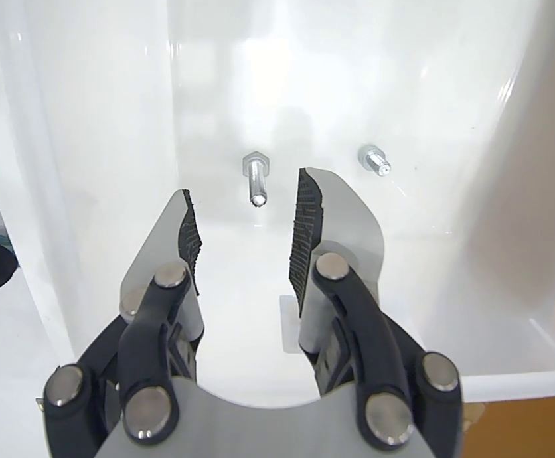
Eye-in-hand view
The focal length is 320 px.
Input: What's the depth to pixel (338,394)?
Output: ~65 mm
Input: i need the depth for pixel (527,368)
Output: ~134 mm
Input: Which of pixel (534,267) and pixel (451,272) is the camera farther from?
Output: Pixel (451,272)
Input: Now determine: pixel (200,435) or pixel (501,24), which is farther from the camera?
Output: Pixel (501,24)
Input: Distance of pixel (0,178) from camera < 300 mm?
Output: Yes
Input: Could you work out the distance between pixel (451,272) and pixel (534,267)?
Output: ~56 mm
